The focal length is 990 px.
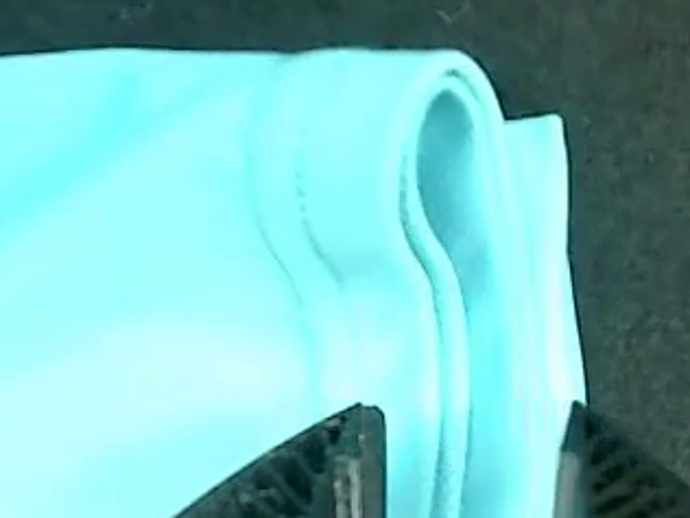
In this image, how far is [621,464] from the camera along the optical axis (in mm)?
115

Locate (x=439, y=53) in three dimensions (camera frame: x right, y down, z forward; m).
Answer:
(0.013, -0.028, 0.136)

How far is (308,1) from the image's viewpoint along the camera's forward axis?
0.14 metres

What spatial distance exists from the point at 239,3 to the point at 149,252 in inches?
1.51

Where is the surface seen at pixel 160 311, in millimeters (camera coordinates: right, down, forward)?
(-27, 8, 146)

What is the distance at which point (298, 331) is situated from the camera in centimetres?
14.5

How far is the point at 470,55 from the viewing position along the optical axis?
0.465 feet

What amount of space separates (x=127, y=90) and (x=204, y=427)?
50 mm

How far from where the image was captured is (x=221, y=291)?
0.477 feet

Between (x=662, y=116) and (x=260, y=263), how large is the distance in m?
0.06

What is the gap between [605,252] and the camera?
0.14m

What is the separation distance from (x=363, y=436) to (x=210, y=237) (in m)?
0.04

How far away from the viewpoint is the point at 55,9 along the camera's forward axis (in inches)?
5.91

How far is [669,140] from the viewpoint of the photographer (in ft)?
0.46

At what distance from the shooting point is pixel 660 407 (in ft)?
0.49

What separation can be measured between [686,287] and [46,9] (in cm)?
10.3

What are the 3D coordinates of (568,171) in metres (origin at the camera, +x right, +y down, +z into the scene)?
(0.032, -0.013, 0.142)
